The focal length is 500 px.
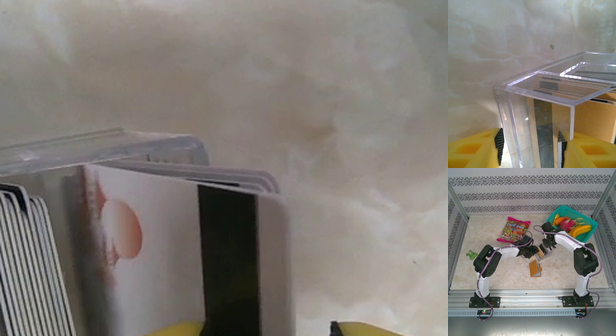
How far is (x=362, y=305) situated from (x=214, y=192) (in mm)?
110

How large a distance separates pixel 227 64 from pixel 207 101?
1.4 cm

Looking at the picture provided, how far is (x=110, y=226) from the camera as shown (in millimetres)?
102

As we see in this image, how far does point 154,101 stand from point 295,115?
4.5 cm

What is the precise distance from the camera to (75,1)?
15.3 cm

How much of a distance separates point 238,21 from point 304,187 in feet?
0.189

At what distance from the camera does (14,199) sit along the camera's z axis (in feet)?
0.312

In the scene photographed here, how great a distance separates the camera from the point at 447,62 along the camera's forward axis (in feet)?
0.530

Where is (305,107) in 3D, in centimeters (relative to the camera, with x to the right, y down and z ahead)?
(2.7, -2.0, 16.1)

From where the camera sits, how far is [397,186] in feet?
0.545

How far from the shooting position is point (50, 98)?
6.15 inches

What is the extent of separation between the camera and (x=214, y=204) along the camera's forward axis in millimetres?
84

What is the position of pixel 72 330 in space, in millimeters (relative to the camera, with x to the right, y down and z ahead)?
(-30, 32, 102)

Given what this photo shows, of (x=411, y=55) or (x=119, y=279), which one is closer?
(x=119, y=279)

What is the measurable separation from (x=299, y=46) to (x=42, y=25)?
7.9 centimetres

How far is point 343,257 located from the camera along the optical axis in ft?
0.551

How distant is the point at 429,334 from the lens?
17.4 centimetres

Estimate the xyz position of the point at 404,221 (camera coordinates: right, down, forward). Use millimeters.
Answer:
(62, 19, 168)

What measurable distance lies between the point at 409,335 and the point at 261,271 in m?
0.120

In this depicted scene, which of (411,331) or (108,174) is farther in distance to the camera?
(411,331)

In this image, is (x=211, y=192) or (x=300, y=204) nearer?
(x=211, y=192)
